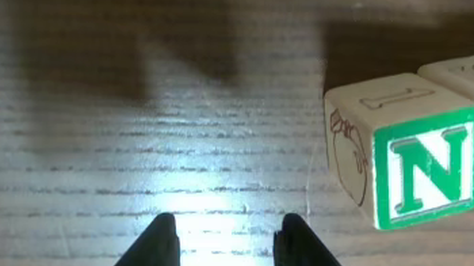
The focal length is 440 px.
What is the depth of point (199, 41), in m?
0.12
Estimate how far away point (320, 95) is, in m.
0.13
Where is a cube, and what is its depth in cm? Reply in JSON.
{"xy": [402, 125], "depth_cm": 10.2}
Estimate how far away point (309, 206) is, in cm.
13.9
